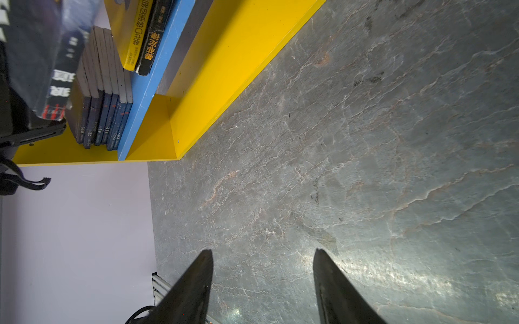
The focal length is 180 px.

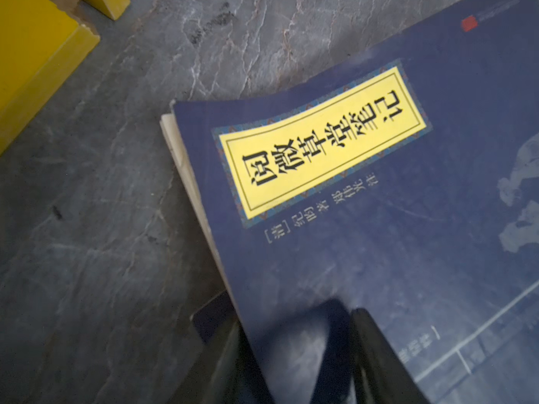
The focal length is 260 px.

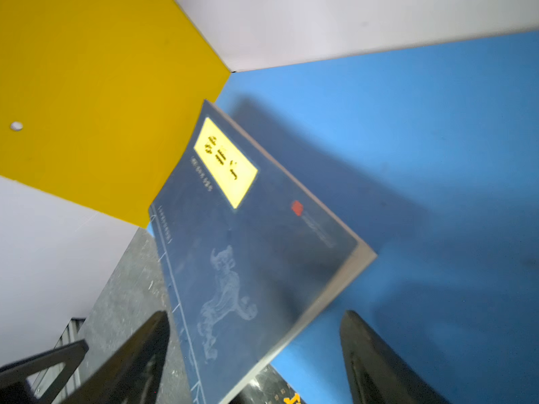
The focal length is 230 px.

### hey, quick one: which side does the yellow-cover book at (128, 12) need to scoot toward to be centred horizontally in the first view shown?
right

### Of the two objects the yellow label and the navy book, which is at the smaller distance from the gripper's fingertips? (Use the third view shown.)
navy book

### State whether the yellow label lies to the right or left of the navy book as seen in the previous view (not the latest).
left

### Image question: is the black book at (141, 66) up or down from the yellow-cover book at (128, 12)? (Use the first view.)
down

